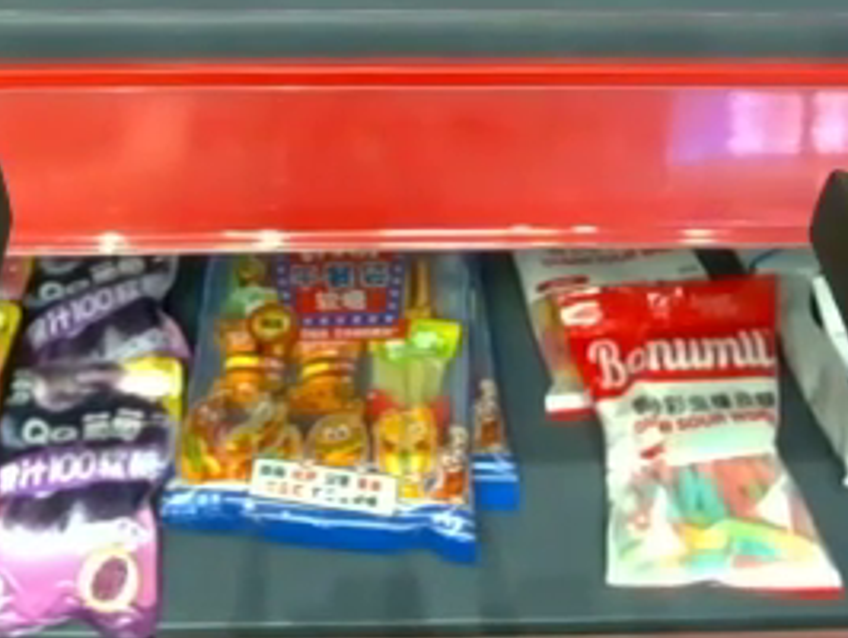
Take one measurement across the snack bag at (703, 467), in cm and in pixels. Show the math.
Actual size ≈ 16.5 cm
Opposite edges: (672, 286), (723, 582)
Size in pixels = √((723 − 672)² + (582 − 286)²) = 300 px
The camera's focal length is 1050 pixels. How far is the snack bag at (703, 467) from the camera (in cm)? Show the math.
Distance from the camera = focal length × actual size / size in pixels = 1050 × 16.5 / 300 = 57.8 cm
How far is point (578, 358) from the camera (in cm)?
58.3
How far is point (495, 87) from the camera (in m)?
0.204
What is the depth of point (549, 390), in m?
0.587
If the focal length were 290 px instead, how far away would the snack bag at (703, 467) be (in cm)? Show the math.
Distance from the camera = focal length × actual size / size in pixels = 290 × 16.5 / 300 = 15.9 cm
